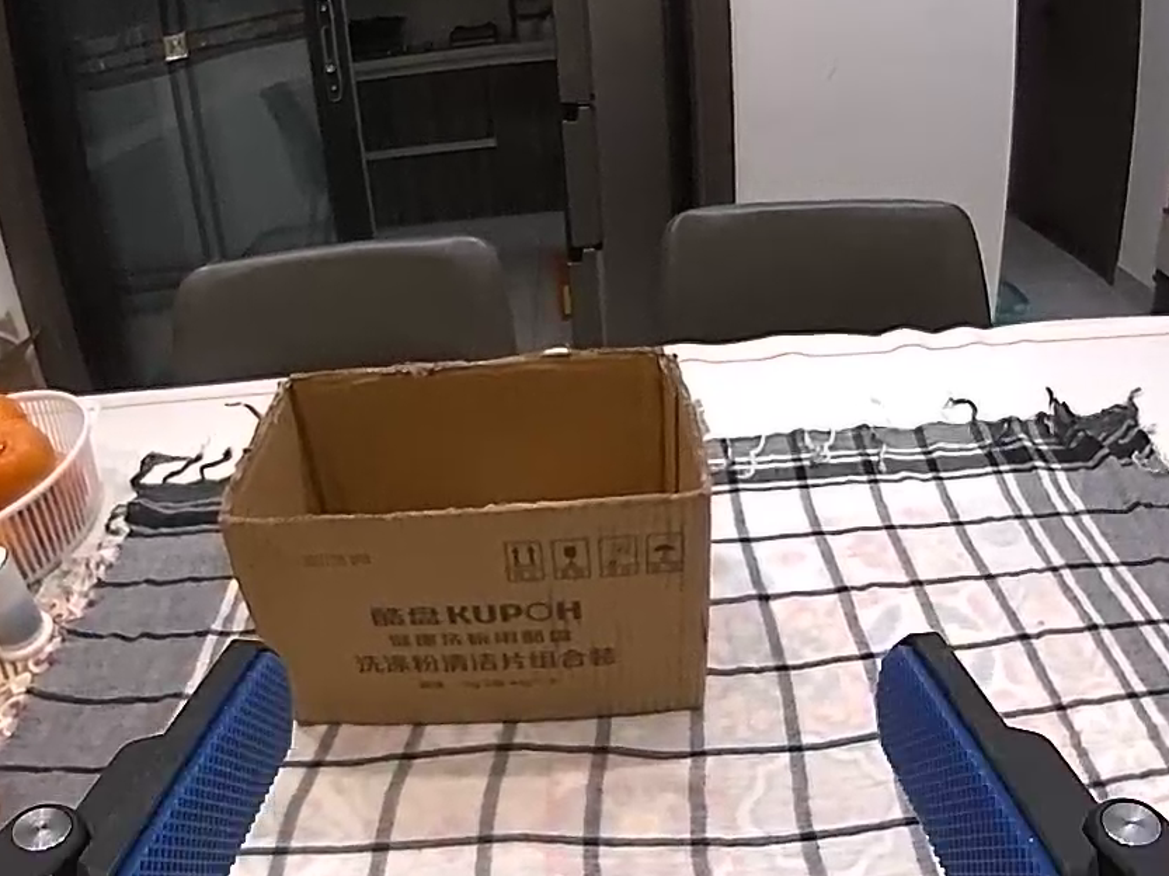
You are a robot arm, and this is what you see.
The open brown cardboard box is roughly 22.9 cm across.
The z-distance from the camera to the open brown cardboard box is 38.5 cm.
